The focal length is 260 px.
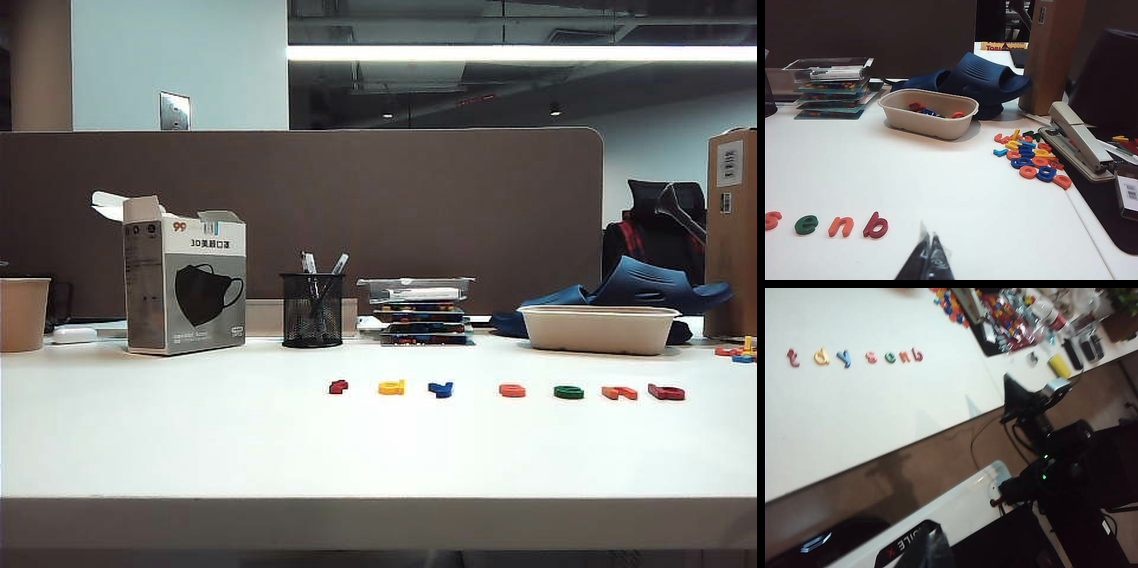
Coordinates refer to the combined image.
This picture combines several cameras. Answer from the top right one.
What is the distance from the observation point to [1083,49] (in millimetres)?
650

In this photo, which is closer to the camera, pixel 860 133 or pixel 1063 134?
pixel 1063 134

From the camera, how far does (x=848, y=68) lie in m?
0.604

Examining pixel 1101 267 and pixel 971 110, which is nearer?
pixel 1101 267

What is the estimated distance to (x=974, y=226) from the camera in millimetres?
301

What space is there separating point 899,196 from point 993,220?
12.3 centimetres

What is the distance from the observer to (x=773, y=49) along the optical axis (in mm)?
669

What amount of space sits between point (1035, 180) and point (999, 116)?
0.720 ft

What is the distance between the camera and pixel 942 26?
648 mm

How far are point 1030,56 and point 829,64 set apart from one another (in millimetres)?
457

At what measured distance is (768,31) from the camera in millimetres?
649

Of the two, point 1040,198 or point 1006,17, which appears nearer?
point 1040,198

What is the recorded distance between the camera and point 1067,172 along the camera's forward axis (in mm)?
393

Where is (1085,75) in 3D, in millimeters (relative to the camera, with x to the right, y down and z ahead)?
(262, -128, 535)

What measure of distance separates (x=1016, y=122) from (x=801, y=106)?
1.480 feet

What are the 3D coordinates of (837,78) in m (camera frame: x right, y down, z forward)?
(-0.255, -0.132, 0.579)

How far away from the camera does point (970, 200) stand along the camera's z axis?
1.109 feet
